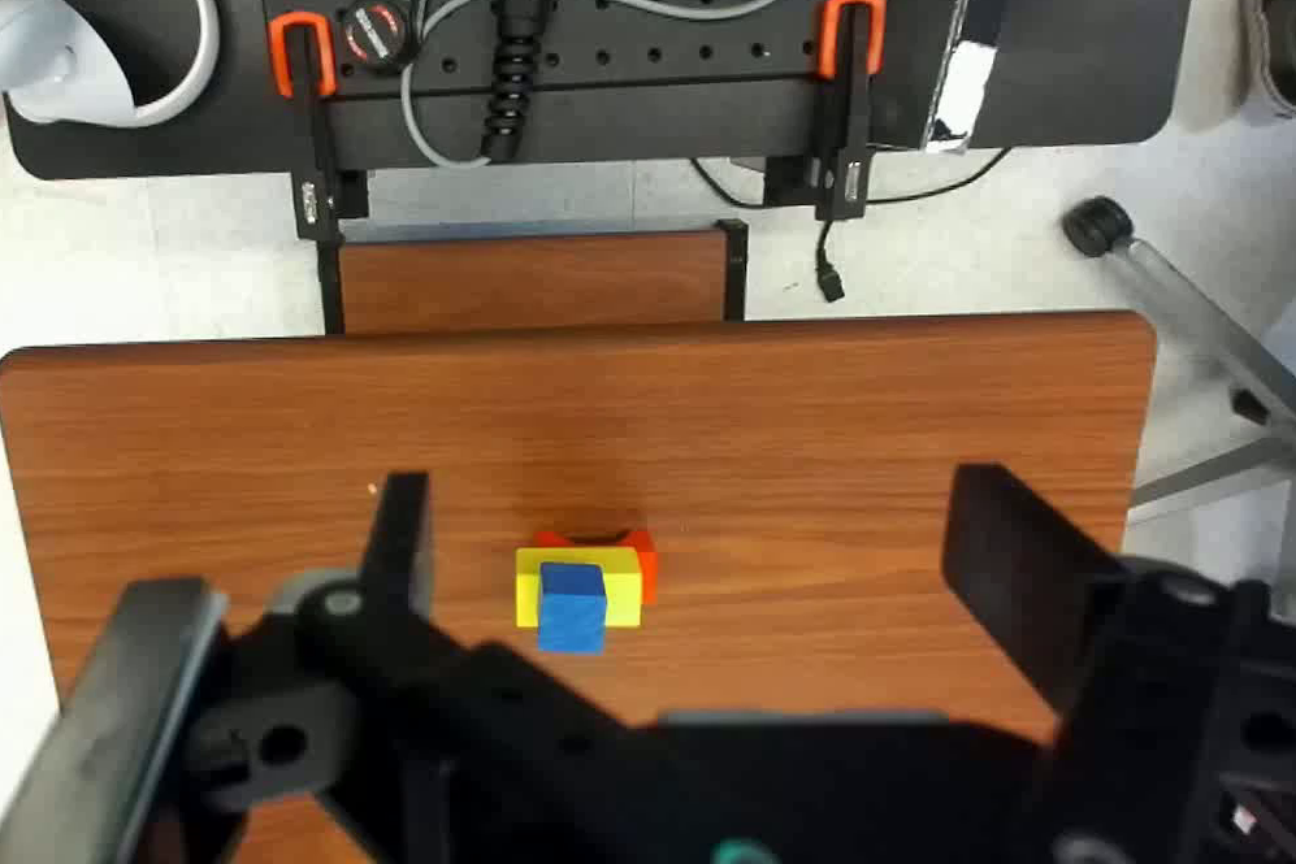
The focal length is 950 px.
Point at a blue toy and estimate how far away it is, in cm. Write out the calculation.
Location: (570, 582)
Edge pixels: (570, 651), (574, 564)
Span in the image = sqrt((574 - 570)^2 + (651 - 564)^2) = 87 px
Real span: about 4.0 cm
Distance = focal length * real span / span in the image = 950 * 4.0 / 87 = 43.7 cm
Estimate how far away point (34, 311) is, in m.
1.285
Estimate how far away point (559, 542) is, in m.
0.522
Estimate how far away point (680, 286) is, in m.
1.075
